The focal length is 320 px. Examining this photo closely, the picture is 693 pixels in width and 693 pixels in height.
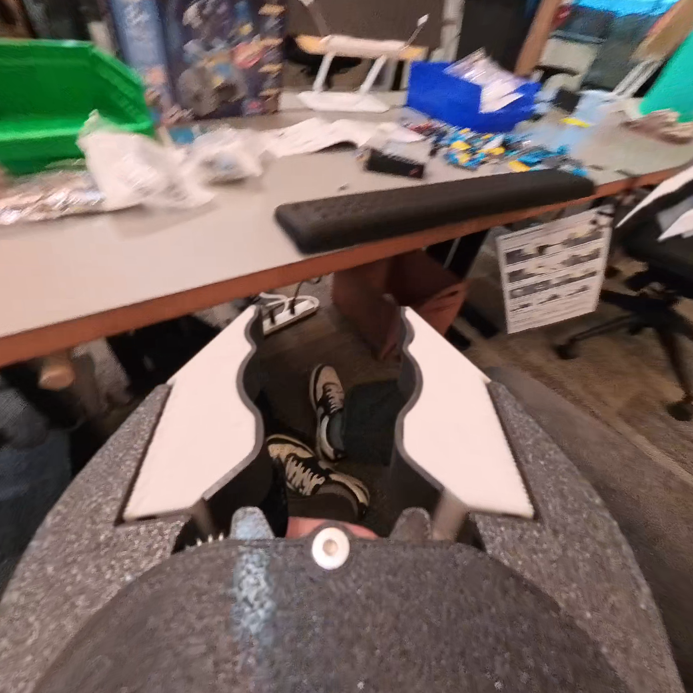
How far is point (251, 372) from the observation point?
97 mm

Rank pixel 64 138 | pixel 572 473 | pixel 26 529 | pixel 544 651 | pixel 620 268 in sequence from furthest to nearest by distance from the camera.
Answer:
pixel 620 268, pixel 26 529, pixel 64 138, pixel 572 473, pixel 544 651

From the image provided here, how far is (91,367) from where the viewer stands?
0.986 meters

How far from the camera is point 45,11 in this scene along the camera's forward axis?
1.370 meters

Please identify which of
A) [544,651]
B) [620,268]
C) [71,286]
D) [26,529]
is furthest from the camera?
[620,268]

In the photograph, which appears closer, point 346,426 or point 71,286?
point 71,286

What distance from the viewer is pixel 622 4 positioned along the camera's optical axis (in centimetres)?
447.6

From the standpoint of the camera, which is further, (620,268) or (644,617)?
(620,268)

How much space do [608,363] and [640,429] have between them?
0.313 m

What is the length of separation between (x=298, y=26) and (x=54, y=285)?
767 mm

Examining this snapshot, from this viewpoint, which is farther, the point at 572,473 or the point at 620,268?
the point at 620,268

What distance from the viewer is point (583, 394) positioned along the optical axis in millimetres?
1253

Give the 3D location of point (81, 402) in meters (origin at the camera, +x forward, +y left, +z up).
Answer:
(0.858, 0.726, -0.153)

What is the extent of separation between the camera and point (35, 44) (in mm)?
512

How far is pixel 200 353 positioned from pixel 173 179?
0.424 metres

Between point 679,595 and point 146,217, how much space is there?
70.8 cm

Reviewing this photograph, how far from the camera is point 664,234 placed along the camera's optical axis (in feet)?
0.914

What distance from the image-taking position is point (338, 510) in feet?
1.830

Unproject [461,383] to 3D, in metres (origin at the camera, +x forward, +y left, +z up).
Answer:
(0.093, -0.032, -0.010)

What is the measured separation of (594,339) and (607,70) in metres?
5.528

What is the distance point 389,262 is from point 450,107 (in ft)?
1.699

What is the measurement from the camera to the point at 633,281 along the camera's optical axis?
131.7 cm

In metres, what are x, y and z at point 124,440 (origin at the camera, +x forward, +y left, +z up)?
(0.073, 0.051, -0.022)
